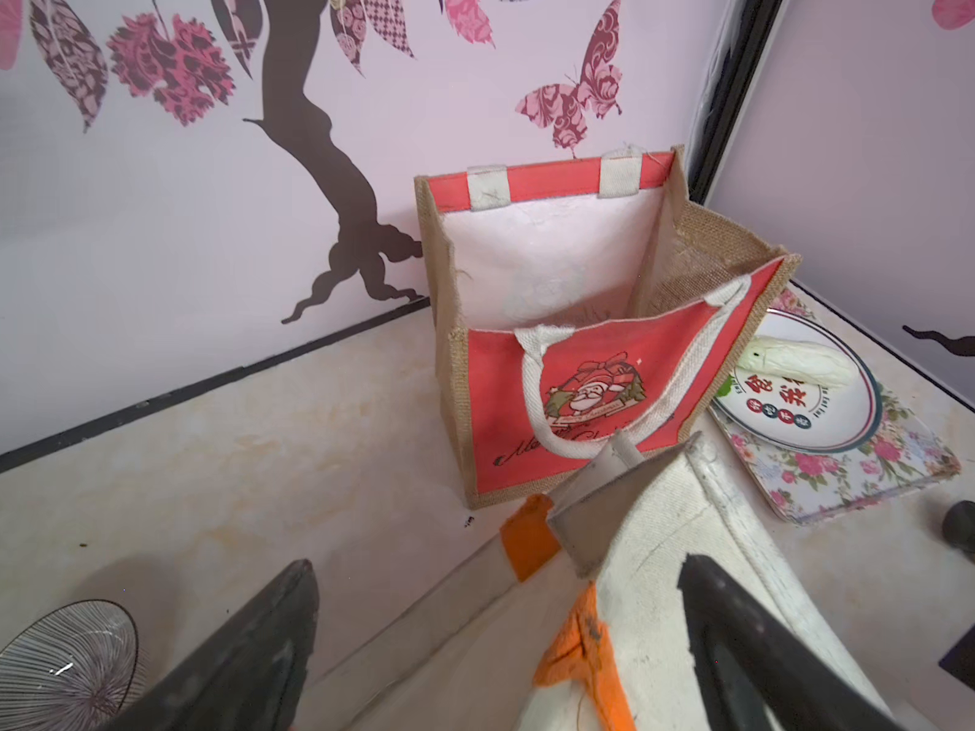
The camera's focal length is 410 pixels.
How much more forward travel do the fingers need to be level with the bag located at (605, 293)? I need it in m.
0.397 metres ahead.
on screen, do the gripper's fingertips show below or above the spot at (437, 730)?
The gripper's fingertips appear above the spot at (437, 730) in the image.
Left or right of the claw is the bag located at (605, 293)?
Right for the bag located at (605, 293).
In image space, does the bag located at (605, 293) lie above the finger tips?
Yes.
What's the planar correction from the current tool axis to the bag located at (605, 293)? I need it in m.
Go 0.132 metres to the right and 0.071 metres down.
